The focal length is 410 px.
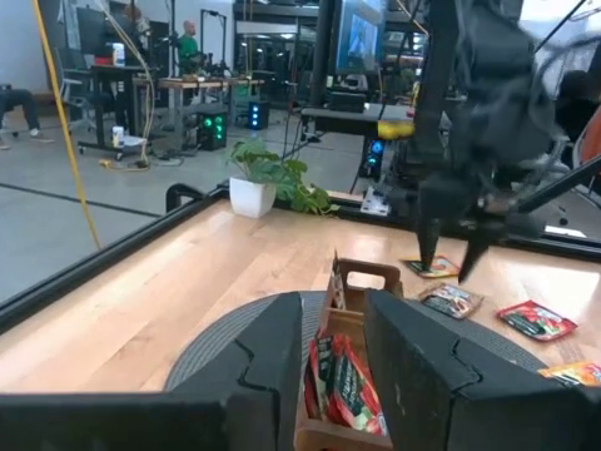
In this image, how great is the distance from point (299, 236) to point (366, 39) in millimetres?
909

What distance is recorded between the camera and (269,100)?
489.6 cm

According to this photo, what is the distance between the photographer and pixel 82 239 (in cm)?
246.9

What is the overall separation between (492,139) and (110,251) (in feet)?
1.54

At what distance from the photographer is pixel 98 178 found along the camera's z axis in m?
3.65

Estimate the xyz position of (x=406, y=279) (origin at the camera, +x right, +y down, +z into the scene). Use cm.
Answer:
(14.5, 7.5, 56.1)

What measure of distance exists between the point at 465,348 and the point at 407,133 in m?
0.68

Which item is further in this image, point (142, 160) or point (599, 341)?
point (142, 160)

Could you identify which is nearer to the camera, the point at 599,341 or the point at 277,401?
the point at 277,401

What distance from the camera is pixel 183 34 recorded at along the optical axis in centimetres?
445.3

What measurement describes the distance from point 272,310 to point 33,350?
37.3 centimetres

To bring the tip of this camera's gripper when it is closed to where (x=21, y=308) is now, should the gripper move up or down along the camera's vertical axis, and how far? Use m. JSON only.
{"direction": "down", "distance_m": 0.065}

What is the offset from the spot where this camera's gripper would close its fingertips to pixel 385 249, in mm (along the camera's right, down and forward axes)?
(127, 19, 544)

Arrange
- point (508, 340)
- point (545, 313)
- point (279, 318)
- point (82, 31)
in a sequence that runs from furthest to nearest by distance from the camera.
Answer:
point (82, 31)
point (545, 313)
point (508, 340)
point (279, 318)

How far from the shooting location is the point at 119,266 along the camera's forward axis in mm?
521

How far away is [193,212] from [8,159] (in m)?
4.29

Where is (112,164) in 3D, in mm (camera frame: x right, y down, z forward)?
(-1934, -621, 4104)

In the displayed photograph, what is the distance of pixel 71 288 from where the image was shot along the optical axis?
0.46 metres

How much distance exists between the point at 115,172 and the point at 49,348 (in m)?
3.89

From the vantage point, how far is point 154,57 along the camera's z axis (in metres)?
4.23

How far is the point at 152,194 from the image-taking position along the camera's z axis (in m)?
3.38

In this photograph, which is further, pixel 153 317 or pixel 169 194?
pixel 169 194

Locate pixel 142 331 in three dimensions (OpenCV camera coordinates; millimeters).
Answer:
(-160, 107, 404)

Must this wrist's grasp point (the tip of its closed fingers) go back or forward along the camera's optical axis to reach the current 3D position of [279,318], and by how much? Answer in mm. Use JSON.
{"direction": "back", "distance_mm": 25}

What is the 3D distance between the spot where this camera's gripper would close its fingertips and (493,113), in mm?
342

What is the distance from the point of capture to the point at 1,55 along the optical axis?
4.43m

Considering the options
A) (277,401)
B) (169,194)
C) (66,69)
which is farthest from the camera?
(66,69)
